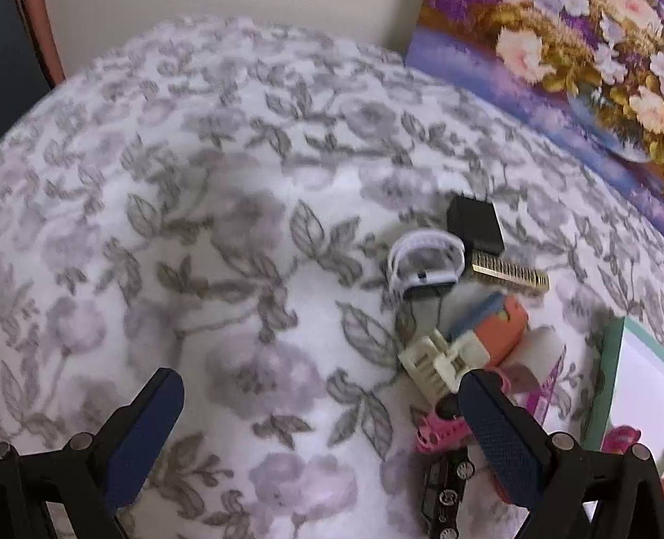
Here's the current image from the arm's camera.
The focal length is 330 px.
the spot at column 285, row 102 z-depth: 32.2cm
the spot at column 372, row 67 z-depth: 37.8cm
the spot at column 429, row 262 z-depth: 24.6cm
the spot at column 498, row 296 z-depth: 22.0cm
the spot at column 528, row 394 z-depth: 20.1cm
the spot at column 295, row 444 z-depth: 17.7cm
